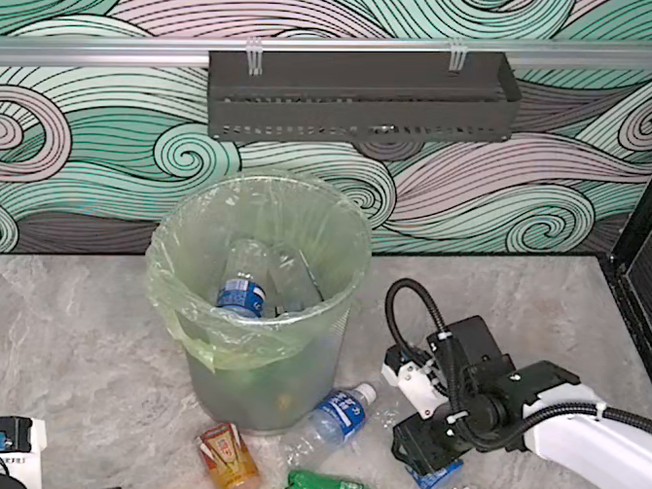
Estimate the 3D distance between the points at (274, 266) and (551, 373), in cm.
43.1
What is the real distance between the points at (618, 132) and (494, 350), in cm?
58.0
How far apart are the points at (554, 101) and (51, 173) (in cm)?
78.3
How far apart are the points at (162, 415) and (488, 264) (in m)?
0.614
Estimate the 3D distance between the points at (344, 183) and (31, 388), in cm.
59.1
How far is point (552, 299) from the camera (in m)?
1.181
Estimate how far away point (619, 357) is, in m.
1.104
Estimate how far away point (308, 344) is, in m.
0.828
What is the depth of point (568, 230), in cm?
123.9
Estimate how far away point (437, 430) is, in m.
0.793
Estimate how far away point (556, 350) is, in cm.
110.3
